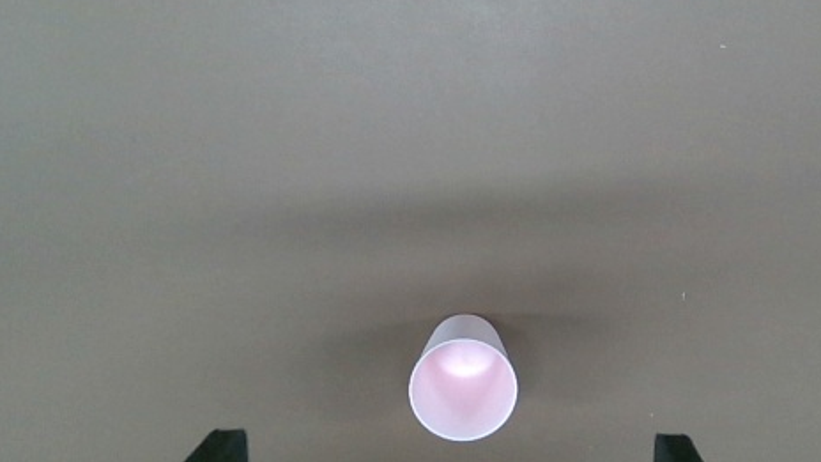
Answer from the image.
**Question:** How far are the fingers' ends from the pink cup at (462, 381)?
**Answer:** about 39.3cm

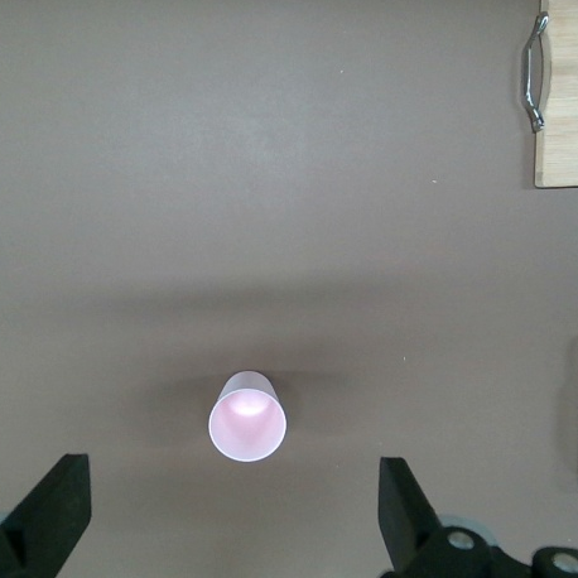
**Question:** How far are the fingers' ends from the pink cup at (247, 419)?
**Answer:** about 39.2cm

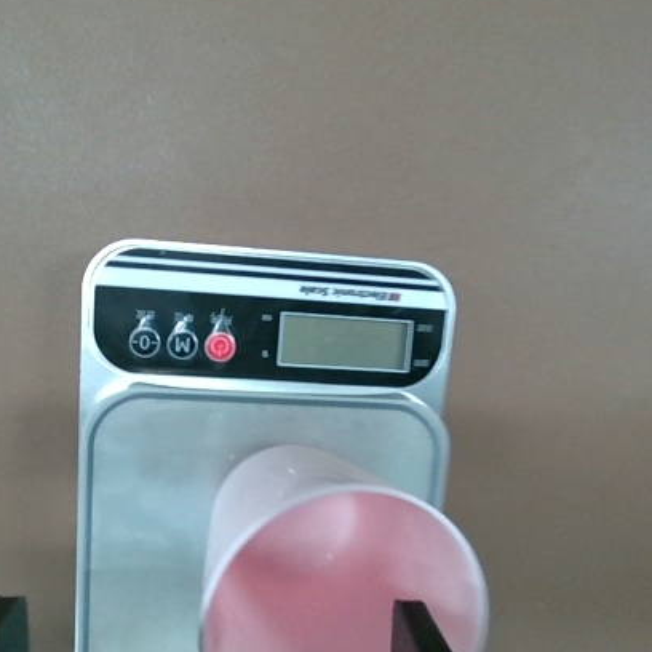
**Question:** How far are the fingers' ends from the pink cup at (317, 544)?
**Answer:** about 9.2cm

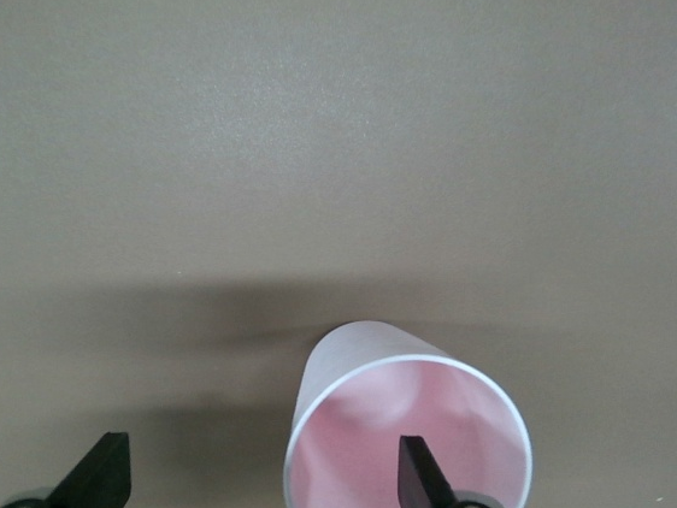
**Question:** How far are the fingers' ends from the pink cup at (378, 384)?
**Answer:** about 7.2cm

